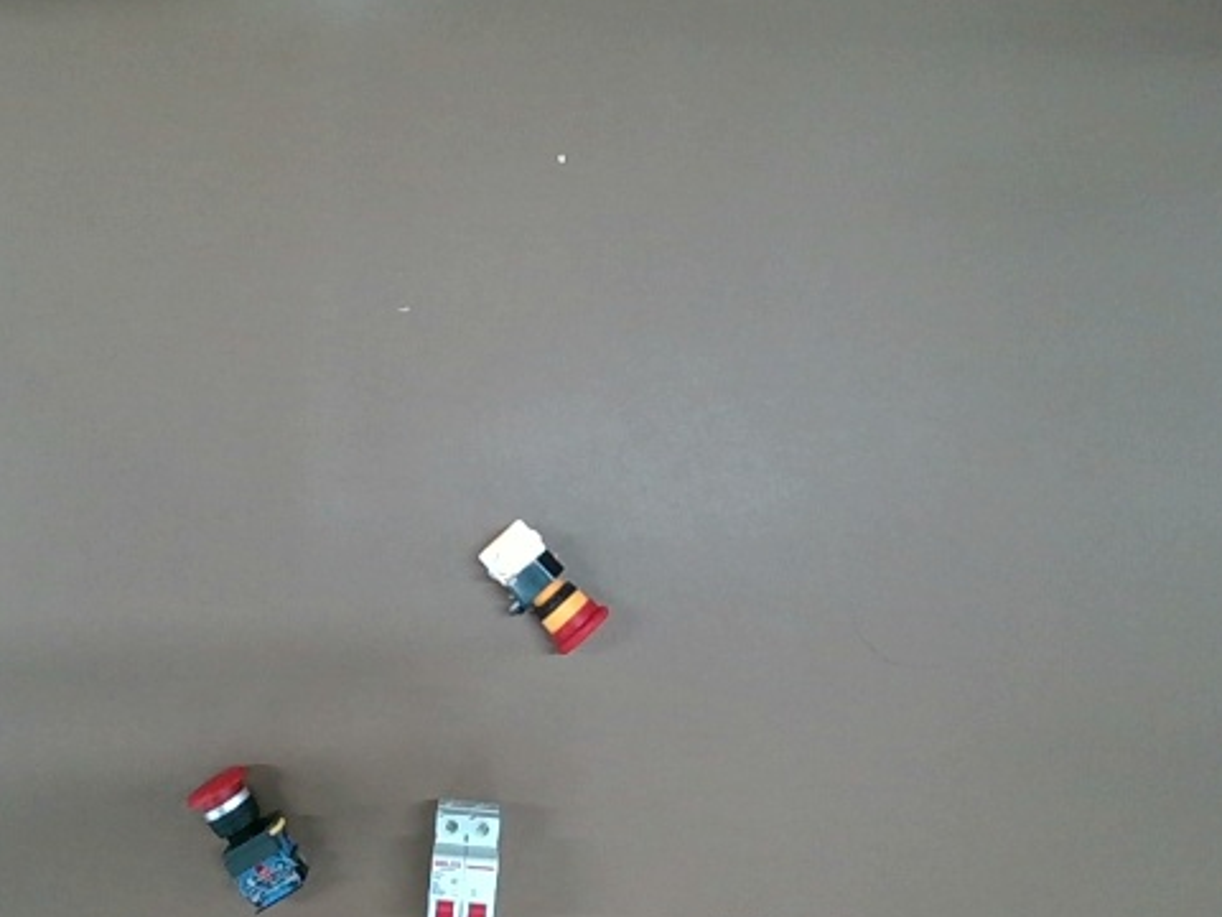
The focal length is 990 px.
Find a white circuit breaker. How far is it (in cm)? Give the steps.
Position in the image: (469, 824)
Edges: (432, 873), (498, 878)
Size in pixels = sqrt((498 - 432)**2 + (878 - 873)**2) = 66 px
True size ~ 3.5 cm
Depth = focal length * true size / size in pixels = 990 * 3.5 / 66 = 52.5 cm
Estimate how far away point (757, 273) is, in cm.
58.0
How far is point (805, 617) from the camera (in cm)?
59.0
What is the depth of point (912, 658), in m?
0.591
